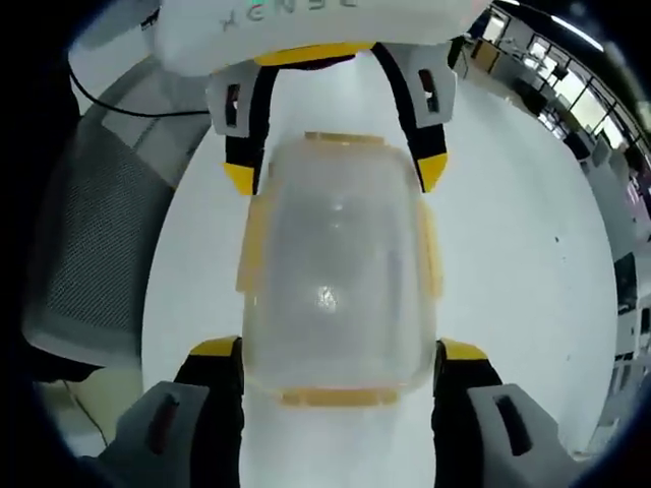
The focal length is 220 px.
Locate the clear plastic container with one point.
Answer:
(336, 269)

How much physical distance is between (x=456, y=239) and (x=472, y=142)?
20.2 cm

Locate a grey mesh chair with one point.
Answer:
(92, 254)

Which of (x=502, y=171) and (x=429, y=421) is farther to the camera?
(x=502, y=171)

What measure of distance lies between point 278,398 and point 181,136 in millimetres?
354

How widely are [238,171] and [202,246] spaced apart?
0.11 meters

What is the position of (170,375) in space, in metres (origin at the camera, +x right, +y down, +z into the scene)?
(-0.167, 0.131, 0.143)

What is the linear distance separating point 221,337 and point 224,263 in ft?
0.23

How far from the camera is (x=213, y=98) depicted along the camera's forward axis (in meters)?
0.07

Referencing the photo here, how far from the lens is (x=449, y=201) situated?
0.733 ft

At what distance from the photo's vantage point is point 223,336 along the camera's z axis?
0.16m

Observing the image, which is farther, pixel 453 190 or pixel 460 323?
pixel 453 190

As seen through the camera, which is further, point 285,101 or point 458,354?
point 285,101

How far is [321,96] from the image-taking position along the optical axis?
11.18 inches

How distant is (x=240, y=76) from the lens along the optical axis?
6.5cm

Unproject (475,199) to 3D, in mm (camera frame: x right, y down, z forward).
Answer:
(182, -61, 229)

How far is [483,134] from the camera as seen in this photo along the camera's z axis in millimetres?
288

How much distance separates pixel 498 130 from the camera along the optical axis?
30.6 centimetres

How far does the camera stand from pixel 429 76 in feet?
0.22

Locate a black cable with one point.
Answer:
(142,115)
